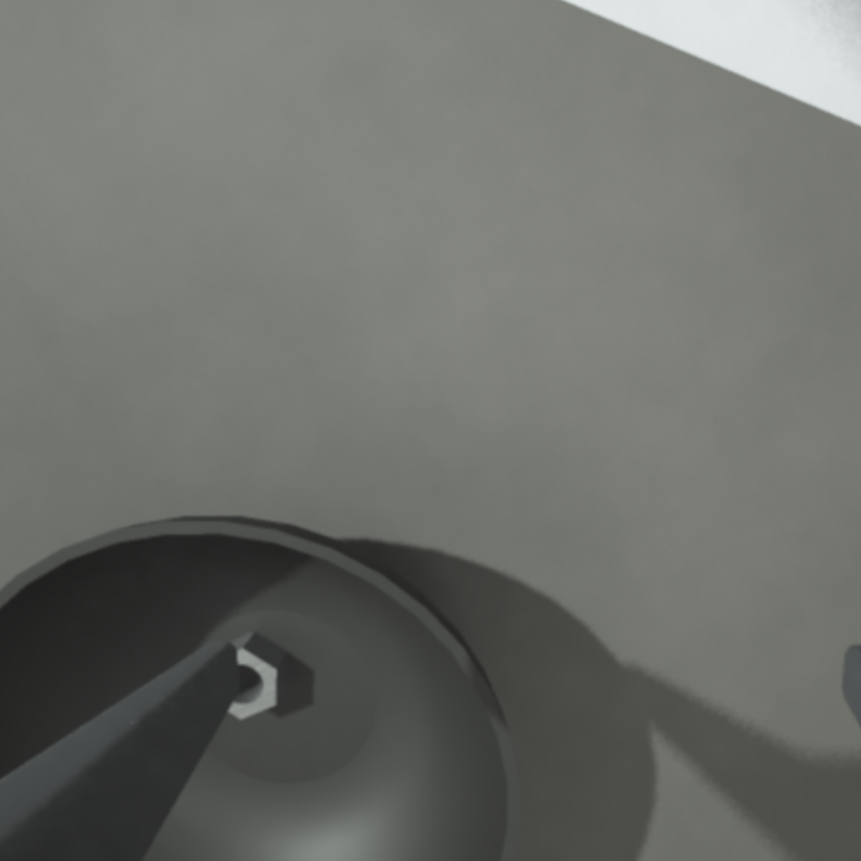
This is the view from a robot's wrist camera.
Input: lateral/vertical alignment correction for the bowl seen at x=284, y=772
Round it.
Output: Left: 0.08 m, then down: 0.09 m
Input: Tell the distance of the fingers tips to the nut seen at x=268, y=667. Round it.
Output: 0.12 m
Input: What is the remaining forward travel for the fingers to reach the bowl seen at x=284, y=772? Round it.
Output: 0.09 m
